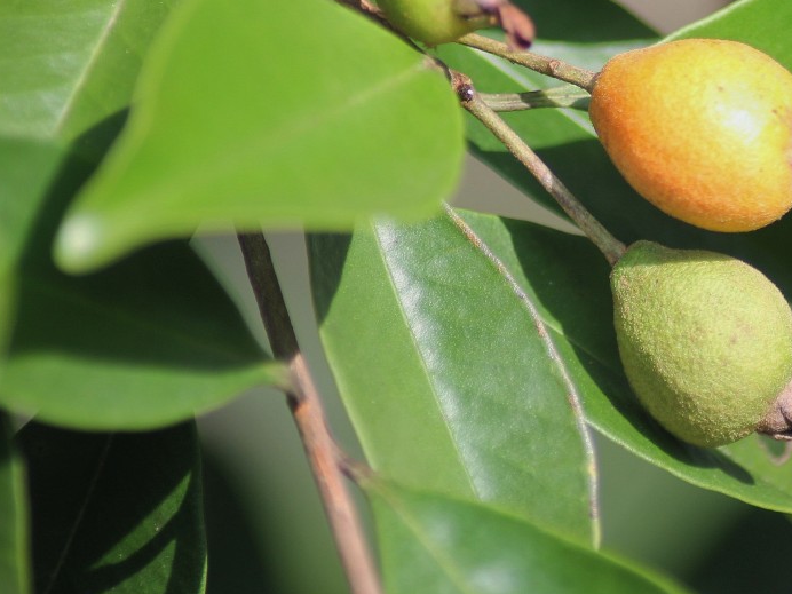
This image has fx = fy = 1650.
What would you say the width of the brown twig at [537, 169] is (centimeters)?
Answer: About 0.2 centimetres.
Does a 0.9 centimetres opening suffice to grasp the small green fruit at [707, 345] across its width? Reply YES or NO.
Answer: NO.
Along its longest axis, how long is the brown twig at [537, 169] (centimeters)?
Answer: About 3.0 centimetres.
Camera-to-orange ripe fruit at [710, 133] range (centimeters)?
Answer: About 18.0 centimetres.
